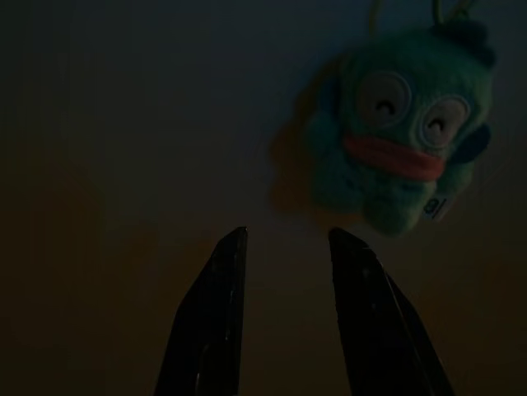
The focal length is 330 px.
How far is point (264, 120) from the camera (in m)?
0.180
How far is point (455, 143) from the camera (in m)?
0.153
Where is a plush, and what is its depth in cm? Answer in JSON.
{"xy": [403, 140], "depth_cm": 14.9}
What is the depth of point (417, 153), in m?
0.149
